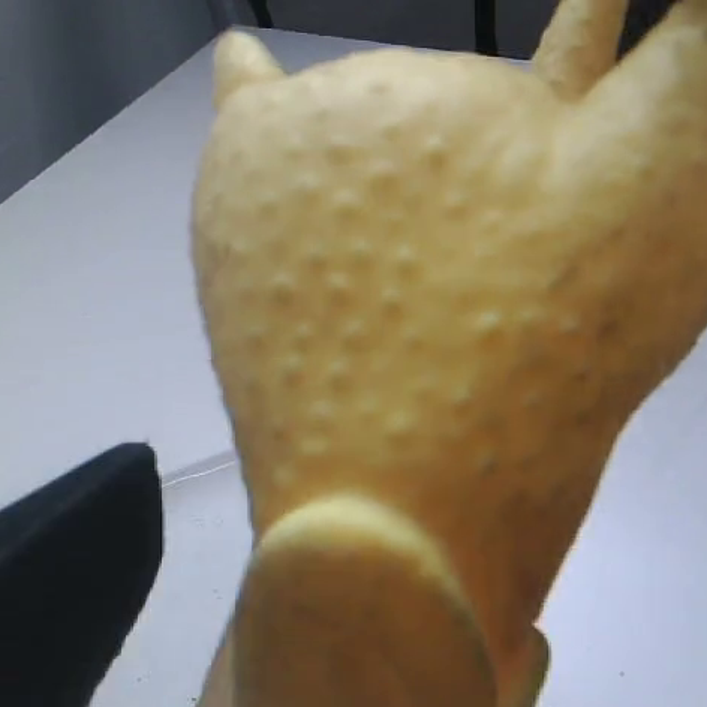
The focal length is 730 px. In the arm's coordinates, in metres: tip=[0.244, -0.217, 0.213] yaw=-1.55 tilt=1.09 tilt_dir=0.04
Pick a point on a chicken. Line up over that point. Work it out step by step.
Chicken: pixel (462, 253)
Going straight down, the gripper lands at: (458, 522)
Error right in the picture ≈ 0.000 m
Error up in the picture ≈ 0.003 m
Picture right, in the arm's axes = (cos(yaw), sin(yaw)) = (cos(-1.55), sin(-1.55)) = (0.021, -1.000)
Picture up, in the arm's axes = (-sin(yaw), cos(yaw)) = (1.000, 0.021)
Move = error right × picture right + error up × picture up = 0.000 × (0.021, -1.000) + 0.003 × (1.000, 0.021) = (0.003, 0.000) m
New position = tip + move = (0.244, -0.217) + (0.003, 0.000) = (0.247, -0.217) m
Length of the move = √(0.003² + 0.000²) = 0.003 m
Lined up before the move (within 0.02 m)? 0.003 < 0.02, so yes
